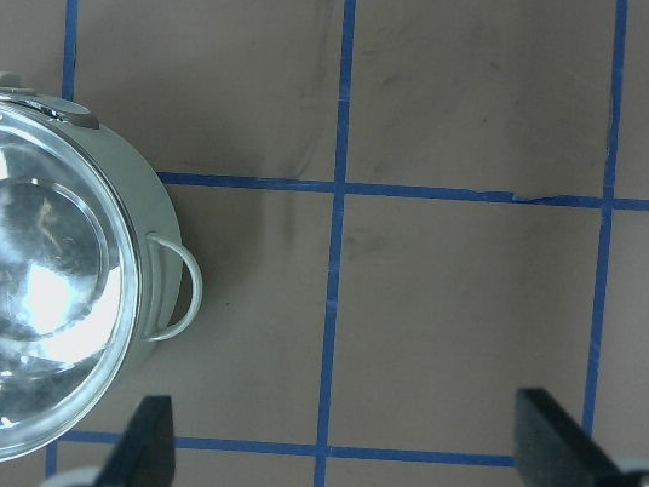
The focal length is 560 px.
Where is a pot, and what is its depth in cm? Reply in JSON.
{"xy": [46, 253], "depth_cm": 43.5}
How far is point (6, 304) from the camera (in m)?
0.427
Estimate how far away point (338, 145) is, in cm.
48.9
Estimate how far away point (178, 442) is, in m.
0.500
